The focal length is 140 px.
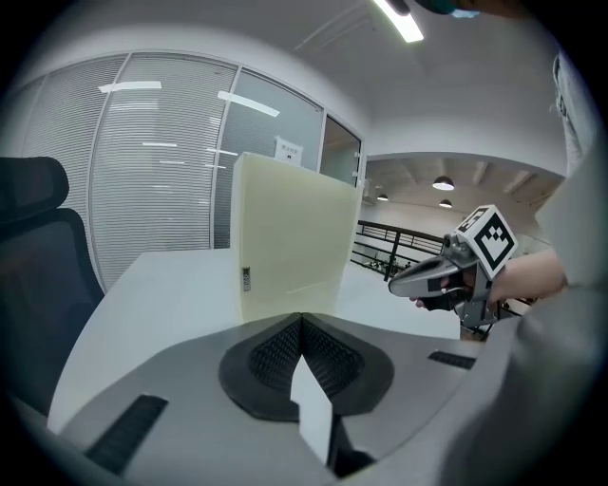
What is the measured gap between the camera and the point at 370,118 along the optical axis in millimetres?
1924

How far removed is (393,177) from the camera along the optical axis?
12.287 feet

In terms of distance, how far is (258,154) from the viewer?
1.152 meters

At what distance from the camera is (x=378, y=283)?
570 mm

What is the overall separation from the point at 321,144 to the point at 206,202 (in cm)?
140.6

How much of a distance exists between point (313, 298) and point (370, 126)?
2.957m

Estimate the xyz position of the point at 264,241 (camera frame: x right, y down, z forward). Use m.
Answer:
(-0.052, -0.002, 0.189)

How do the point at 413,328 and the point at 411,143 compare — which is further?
the point at 411,143

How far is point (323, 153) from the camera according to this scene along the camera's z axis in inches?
66.84

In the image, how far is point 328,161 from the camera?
1.777 meters

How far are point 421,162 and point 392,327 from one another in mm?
4041

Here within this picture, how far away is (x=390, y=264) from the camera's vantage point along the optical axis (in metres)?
1.945

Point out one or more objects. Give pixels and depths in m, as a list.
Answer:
- box (284, 248): 0.212 m

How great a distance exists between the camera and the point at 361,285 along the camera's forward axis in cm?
54.3

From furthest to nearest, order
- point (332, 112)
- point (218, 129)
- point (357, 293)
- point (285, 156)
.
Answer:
point (332, 112), point (285, 156), point (218, 129), point (357, 293)

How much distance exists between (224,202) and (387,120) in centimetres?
274.7

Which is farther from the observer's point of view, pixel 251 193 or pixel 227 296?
pixel 227 296

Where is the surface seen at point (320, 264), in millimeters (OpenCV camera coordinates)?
(34, 40, 272)
